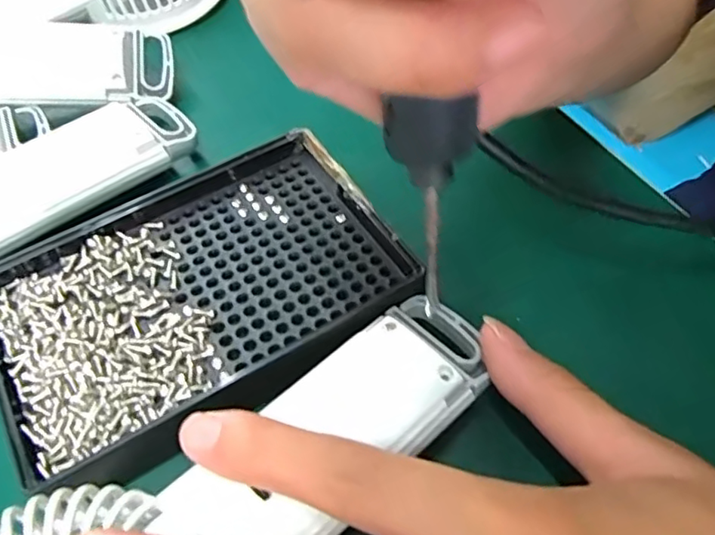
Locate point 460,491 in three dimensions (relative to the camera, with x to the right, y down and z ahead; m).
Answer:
(0.023, 0.050, 0.130)

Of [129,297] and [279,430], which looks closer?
[279,430]

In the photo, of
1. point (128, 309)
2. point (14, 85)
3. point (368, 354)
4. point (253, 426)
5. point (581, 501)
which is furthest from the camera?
point (14, 85)

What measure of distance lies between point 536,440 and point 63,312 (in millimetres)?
161

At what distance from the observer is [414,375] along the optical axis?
0.175m

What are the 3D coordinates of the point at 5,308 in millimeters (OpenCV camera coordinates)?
(-123, 14, 203)

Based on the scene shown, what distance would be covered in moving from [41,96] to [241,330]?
0.159 m

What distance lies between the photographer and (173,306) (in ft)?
0.668

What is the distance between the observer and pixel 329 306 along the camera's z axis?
0.665ft

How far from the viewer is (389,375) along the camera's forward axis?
0.579ft

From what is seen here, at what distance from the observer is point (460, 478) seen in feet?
0.438

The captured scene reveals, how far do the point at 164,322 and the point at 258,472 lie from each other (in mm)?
76

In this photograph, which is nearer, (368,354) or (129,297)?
(368,354)

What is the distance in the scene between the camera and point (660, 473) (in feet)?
0.463

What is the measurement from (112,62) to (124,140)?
0.059 m

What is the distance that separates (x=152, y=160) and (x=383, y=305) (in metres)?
0.119

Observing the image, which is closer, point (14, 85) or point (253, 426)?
point (253, 426)

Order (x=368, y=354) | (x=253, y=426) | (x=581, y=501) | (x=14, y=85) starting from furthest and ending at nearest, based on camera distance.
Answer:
(x=14, y=85)
(x=368, y=354)
(x=253, y=426)
(x=581, y=501)

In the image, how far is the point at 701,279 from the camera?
0.729ft

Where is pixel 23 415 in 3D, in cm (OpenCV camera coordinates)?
(-10.5, 4.6, 18.0)

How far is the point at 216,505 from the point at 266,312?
0.070m

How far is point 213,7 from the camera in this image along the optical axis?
332 mm

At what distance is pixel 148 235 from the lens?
223mm
